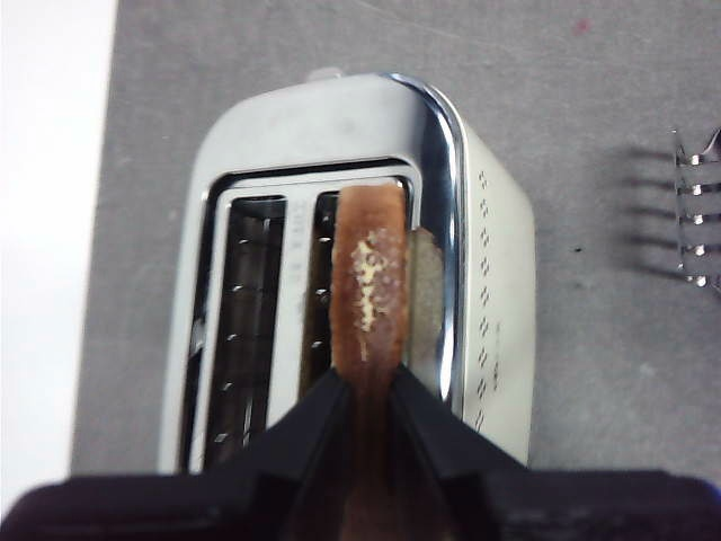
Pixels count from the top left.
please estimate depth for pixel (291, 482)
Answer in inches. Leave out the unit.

2.9

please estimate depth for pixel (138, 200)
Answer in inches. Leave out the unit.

22.2

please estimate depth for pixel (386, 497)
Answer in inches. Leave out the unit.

4.5

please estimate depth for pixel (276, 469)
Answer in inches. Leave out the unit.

3.1

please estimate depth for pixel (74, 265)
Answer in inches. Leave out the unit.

22.9

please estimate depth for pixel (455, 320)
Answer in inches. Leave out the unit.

8.0

